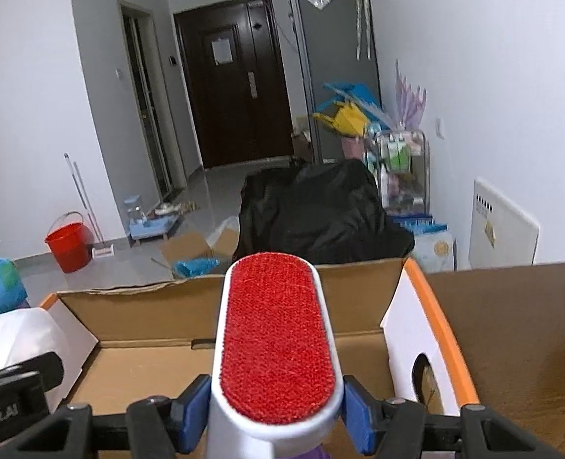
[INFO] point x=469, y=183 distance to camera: 48 in
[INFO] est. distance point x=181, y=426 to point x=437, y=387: 6 in
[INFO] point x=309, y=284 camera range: 7 in
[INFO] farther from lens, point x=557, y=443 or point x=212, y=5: point x=212, y=5
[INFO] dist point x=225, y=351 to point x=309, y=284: 2 in
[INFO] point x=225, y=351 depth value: 5 in
